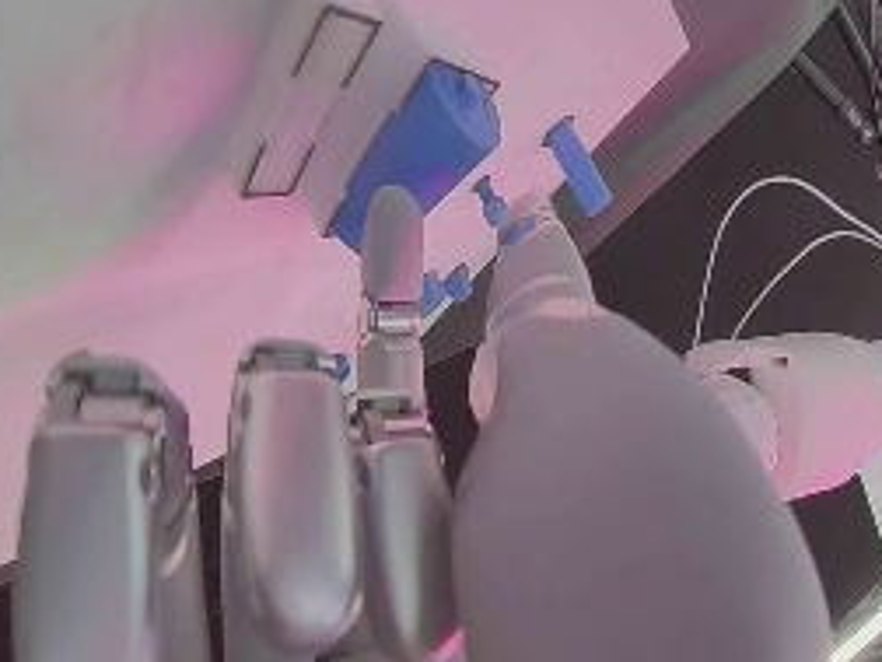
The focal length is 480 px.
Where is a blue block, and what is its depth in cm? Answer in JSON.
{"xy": [421, 145], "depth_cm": 12.8}
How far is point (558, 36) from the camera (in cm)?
17.7
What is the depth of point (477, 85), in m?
0.13
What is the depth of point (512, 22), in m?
0.15
